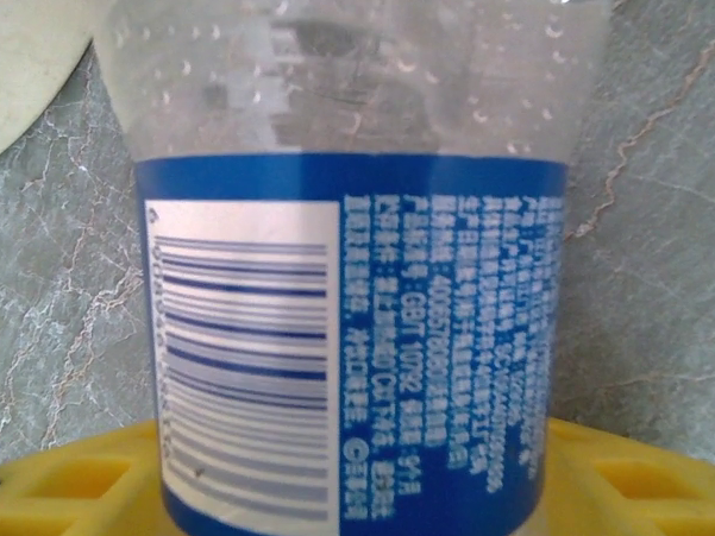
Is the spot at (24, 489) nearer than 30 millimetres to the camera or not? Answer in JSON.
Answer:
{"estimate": false}
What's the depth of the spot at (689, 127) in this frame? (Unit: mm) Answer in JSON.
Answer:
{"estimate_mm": 78}
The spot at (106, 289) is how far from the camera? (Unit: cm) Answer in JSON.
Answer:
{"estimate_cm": 12}
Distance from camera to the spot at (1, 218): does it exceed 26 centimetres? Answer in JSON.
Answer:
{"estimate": false}
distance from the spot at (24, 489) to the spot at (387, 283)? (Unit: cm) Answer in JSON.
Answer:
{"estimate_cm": 6}
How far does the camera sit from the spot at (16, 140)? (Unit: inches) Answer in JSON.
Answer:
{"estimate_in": 5}
